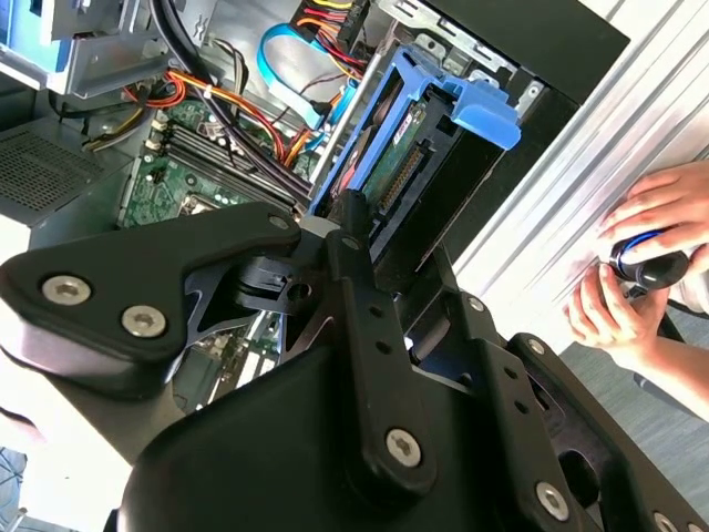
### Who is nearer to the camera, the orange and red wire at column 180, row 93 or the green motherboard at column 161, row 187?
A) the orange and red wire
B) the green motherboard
A

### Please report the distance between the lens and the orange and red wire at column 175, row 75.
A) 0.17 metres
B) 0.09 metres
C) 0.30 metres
C

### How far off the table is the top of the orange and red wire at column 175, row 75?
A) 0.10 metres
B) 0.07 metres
A

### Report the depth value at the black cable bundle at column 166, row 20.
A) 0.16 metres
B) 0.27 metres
B

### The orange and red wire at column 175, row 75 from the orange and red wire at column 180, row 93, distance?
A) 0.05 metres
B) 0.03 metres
A

